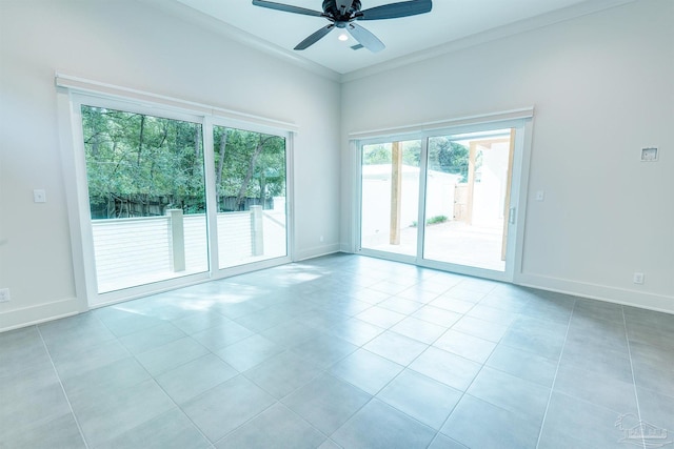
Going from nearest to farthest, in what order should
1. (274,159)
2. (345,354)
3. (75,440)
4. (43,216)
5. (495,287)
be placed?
(75,440), (345,354), (43,216), (495,287), (274,159)

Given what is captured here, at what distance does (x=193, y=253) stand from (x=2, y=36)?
2.61 meters

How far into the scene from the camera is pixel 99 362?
7.19ft

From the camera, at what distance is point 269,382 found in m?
1.98

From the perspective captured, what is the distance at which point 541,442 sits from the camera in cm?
151

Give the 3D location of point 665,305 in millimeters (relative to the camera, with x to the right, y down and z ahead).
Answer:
(3428, 847, 3102)

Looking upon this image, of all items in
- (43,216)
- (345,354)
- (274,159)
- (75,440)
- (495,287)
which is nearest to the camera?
(75,440)

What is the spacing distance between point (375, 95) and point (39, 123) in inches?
173

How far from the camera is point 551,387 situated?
1928 mm

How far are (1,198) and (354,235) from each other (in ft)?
15.1

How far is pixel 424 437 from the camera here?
1.54 m

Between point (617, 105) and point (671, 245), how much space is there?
61.6 inches

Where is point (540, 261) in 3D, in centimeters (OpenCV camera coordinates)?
(261, 47, 380)

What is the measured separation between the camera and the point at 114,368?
6.95ft

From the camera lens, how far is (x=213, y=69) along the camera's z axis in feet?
12.6

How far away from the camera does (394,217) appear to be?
18.0 ft

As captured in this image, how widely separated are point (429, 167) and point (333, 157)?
1.84m

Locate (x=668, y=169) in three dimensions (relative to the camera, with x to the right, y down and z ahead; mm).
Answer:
(3360, -556, 3012)

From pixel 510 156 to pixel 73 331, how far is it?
523cm

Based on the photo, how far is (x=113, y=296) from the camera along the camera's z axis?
10.7 ft

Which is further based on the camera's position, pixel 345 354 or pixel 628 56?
pixel 628 56

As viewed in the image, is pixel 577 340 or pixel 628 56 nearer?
pixel 577 340

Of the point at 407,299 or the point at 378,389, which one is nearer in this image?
the point at 378,389
